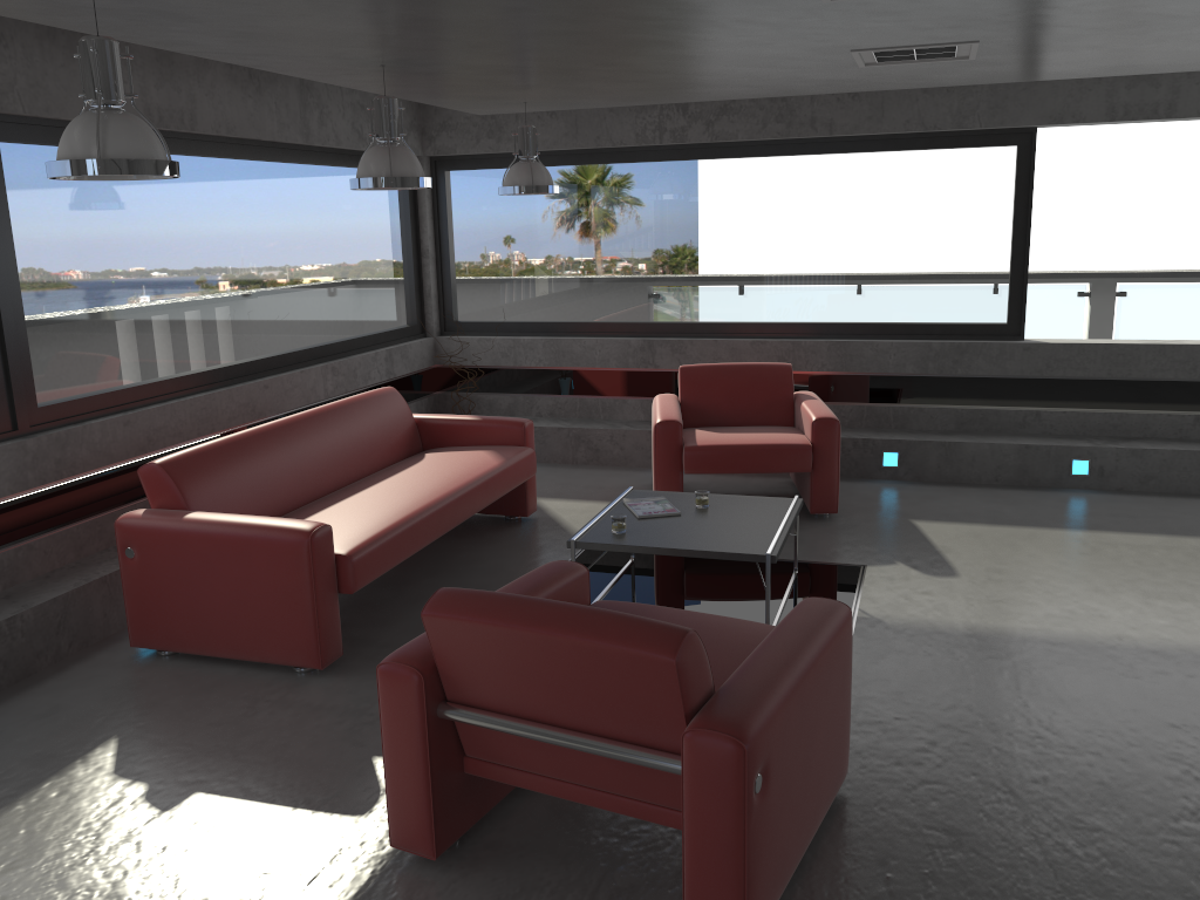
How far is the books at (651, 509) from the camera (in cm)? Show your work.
Endpoints: (628, 508), (676, 507)
True span ~ 25.5 cm
Span in the image = sqrt((676 - 628)**2 + (508 - 507)**2) = 48 px
Focal length ~ 1040 px
Depth = focal length * true span / span in the image = 1040 * 25.5 / 48 = 552.5 cm
